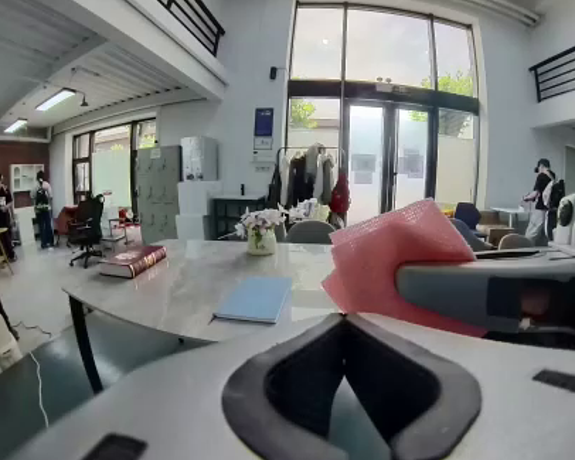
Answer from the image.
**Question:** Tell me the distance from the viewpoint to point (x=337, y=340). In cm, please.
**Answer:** around 9.5 cm

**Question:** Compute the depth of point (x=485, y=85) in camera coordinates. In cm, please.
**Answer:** around 224.3 cm

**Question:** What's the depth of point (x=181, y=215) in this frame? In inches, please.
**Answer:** around 129.1 in

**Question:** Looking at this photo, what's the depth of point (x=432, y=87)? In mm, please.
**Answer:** around 2735 mm

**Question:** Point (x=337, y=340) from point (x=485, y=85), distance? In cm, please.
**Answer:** around 476.1 cm

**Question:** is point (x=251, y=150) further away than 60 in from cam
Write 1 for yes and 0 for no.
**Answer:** 1

